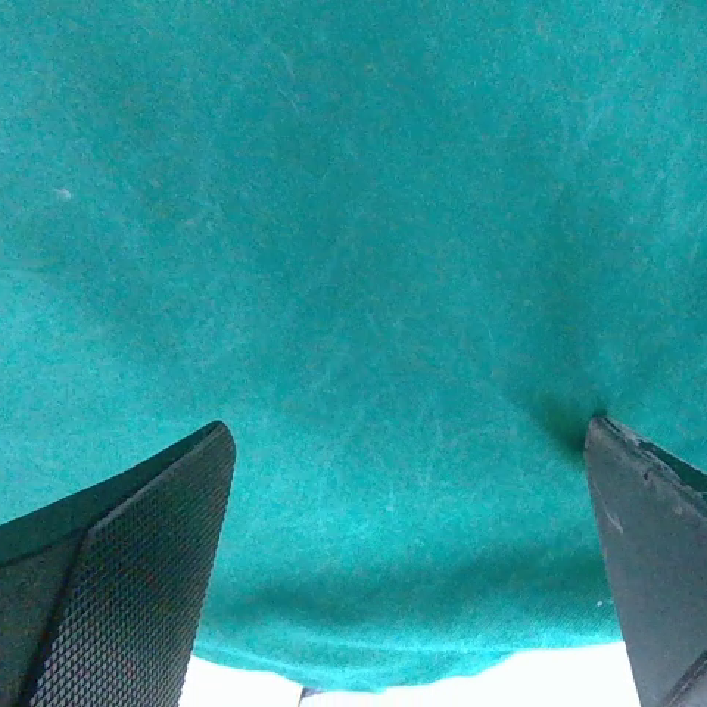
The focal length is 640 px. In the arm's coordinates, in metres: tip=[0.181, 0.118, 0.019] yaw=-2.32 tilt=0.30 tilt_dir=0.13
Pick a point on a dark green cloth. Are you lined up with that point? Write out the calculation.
Dark green cloth: at (379, 229)
Where the gripper would land: (418, 410)
Error right in the picture ≈ -0.008 m
Error up in the picture ≈ 0.050 m
Picture right, in the arm's axes = (cos(yaw), sin(yaw)) = (cos(-2.32), sin(-2.32)) = (-0.681, -0.732)
Picture up, in the arm's axes = (-sin(yaw), cos(yaw)) = (0.732, -0.681)
Move = error right * picture right + error up * picture up = -0.008 * (-0.681, -0.732) + 0.050 * (0.732, -0.681) = (0.042, -0.028) m
Target = tip + move = (0.181, 0.118) + (0.042, -0.028) = (0.223, 0.090) m
Distance to move = sqrt(0.042^2 + (-0.028)^2) = 0.050 m
Lined up (within 0.02 m)? 0.050 >= 0.02, so no
